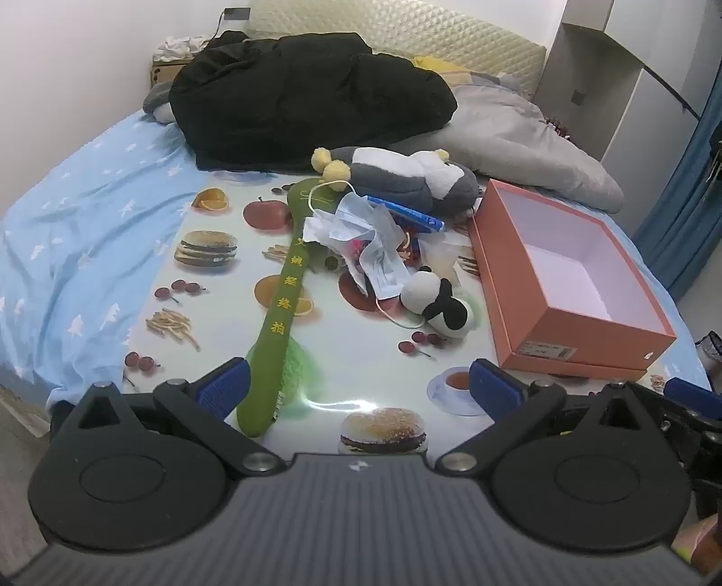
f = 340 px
Can you see the black coat? Yes.
how far away is the grey-and-white penguin plush near x=406, y=176 from the spot at x=306, y=18
Answer in cm. A rough figure will do. If something is missing from the image, reply "None". 170
From the camera, how far is the spot at x=152, y=322 (cm)? A rough figure will do. 36
Locate the small panda plush with one point. If something is missing from the image, reply "None". x=436, y=302
Tell me the distance from the viewpoint to the light blue sheet near x=81, y=235. Answer in cm. A rough figure will do. If something is missing from the image, reply "None". 41
